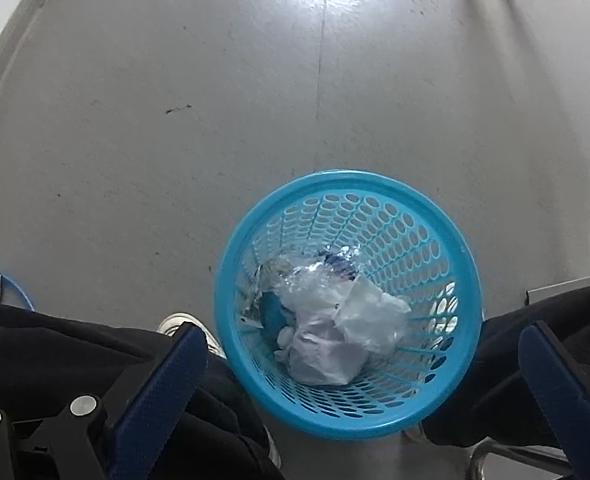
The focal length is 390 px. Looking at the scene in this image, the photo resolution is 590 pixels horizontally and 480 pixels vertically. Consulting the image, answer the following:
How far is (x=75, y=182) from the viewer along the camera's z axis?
0.579 meters

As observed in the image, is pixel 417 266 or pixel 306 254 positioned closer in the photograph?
pixel 417 266

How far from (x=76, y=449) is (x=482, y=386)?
42.9cm

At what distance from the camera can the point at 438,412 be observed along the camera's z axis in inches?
17.26

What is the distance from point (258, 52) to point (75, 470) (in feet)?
2.454

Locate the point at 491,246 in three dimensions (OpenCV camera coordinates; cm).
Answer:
(35.9, 1.5, 64.6)

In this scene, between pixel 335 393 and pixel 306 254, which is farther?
pixel 306 254

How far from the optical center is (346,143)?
2.165 ft

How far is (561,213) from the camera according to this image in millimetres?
691

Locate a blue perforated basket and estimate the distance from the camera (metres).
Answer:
(420, 245), 0.412 metres

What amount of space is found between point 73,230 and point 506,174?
0.813 meters

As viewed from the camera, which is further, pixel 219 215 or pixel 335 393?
pixel 219 215

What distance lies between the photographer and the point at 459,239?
14.35 inches

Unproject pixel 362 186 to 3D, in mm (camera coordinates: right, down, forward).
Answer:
(68, -54, 383)

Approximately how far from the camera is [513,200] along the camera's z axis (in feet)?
2.233

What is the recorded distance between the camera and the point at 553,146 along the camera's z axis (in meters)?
0.737

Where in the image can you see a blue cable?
(21, 293)

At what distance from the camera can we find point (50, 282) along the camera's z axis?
1.754 ft

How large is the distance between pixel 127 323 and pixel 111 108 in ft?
1.229
